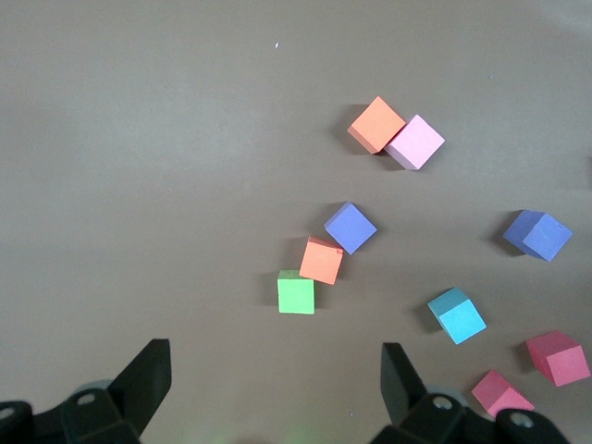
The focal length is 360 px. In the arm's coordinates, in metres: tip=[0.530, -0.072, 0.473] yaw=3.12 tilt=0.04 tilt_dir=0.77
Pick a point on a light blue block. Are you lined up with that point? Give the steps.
Light blue block: at (350, 228)
Spot straight below the gripper: (300, 230)
Error right in the picture ≈ 0.082 m
Error up in the picture ≈ 0.009 m
Picture right, in the arm's axes = (cos(yaw), sin(yaw)) = (cos(3.12), sin(3.12)) = (-1.000, 0.022)
Picture up, in the arm's axes = (-sin(yaw), cos(yaw)) = (-0.022, -1.000)
Move = error right * picture right + error up * picture up = 0.082 * (-1.000, 0.022) + 0.009 * (-0.022, -1.000) = (-0.082, -0.007) m
New position = tip + move = (0.530, -0.072) + (-0.082, -0.007) = (0.448, -0.079) m
Distance to move = sqrt((-0.082)^2 + (-0.007)^2) = 0.082 m
Lined up (within 0.02 m)? 0.082 >= 0.02, so no
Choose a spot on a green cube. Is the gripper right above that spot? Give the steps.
Green cube: at (294, 289)
Spot straight below the gripper: (300, 230)
Error right in the picture ≈ -0.009 m
Error up in the picture ≈ -0.092 m
Picture right, in the arm's axes = (cos(yaw), sin(yaw)) = (cos(3.12), sin(3.12)) = (-1.000, 0.022)
Picture up, in the arm's axes = (-sin(yaw), cos(yaw)) = (-0.022, -1.000)
Move = error right * picture right + error up * picture up = -0.009 * (-1.000, 0.022) + (-0.092) * (-0.022, -1.000) = (0.011, 0.092) m
New position = tip + move = (0.530, -0.072) + (0.011, 0.092) = (0.541, 0.020) m
Distance to move = sqrt(0.011^2 + 0.092^2) = 0.093 m
Lined up (within 0.02 m)? 0.093 >= 0.02, so no
